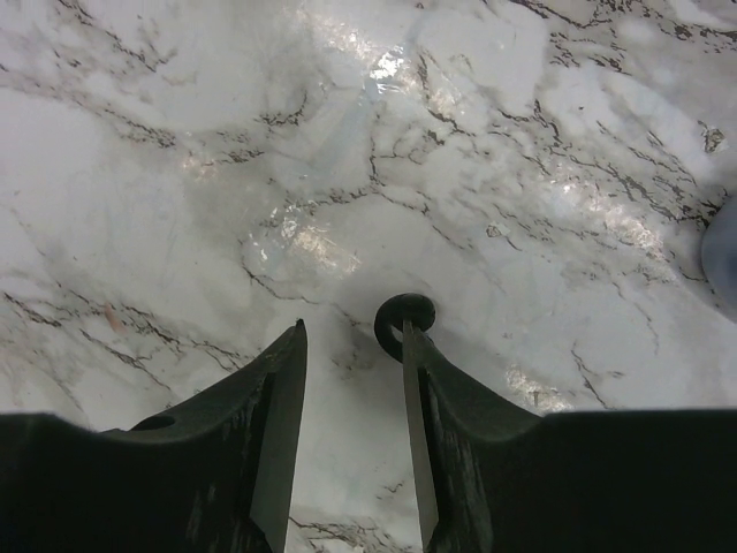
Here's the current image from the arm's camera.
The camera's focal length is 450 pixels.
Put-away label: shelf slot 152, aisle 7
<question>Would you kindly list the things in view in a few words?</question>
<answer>Gripper fingers, dark curved object, bluish-grey rounded object, tabletop</answer>
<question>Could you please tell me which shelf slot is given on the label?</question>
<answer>The shelf slot is 152.</answer>
<question>I'd like the distance from the camera to the table seen at 173,137. Give it in centimetres. Answer in JSON.</question>
<answer>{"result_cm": 16.9}</answer>
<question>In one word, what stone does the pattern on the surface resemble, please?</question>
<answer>Marble</answer>
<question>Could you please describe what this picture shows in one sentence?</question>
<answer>Two black gripper fingers are held above a white marble-patterned surface with a small dark curved object near their tips and part of a bluish-grey rounded object at the right edge.</answer>
